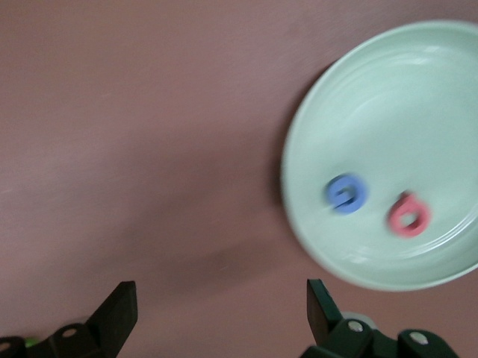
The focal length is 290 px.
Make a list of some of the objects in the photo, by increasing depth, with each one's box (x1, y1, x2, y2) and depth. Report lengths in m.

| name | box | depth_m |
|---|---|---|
| light green plate | [282, 21, 478, 291] | 0.223 |
| blue ring | [326, 174, 367, 214] | 0.232 |
| pink ring | [388, 192, 431, 237] | 0.236 |

